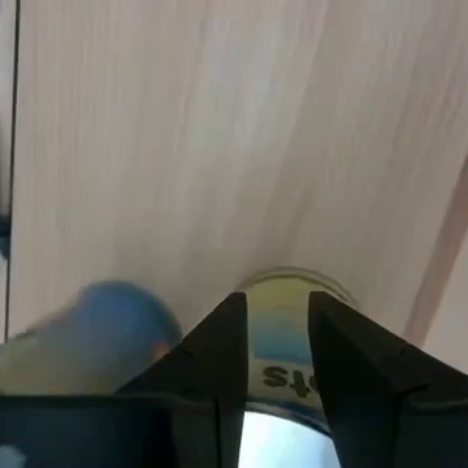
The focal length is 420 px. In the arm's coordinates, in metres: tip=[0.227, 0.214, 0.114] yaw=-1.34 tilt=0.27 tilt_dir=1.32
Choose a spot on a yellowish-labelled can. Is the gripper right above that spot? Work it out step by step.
Yellowish-labelled can: at (281, 289)
Going straight down, the gripper lands at: (306, 240)
Error right in the image: about -0.009 m
Error up in the image: about -0.020 m
Image right, in the arm's axes = (cos(yaw), sin(yaw)) = (cos(-1.34), sin(-1.34)) = (0.229, -0.973)
Image up, in the arm's axes = (-sin(yaw), cos(yaw)) = (0.973, 0.229)
Move = error right * image right + error up * image up = -0.009 * (0.229, -0.973) + (-0.020) * (0.973, 0.229) = (-0.022, 0.004) m
Goal = tip + move = (0.227, 0.214) + (-0.022, 0.004) = (0.205, 0.218) m
Distance to move = sqrt((-0.022)^2 + 0.004^2) = 0.022 m
Lined up (within 0.02 m)? 0.022 >= 0.02, so no
